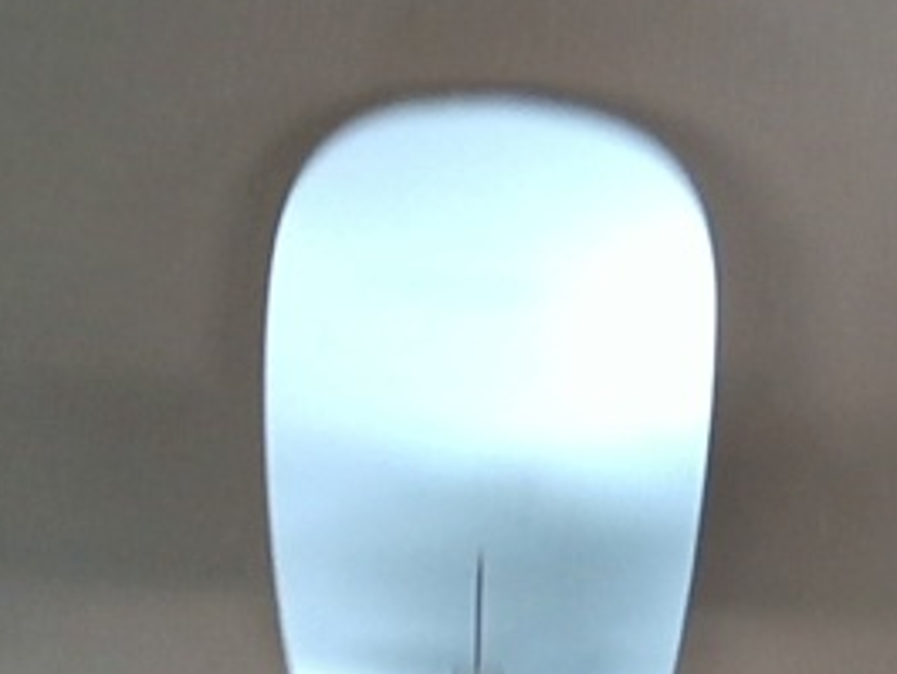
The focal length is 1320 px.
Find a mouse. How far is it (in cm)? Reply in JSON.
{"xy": [492, 313], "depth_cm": 16.8}
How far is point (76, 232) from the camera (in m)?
0.182
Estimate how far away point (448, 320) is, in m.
0.169
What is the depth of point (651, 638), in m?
0.192
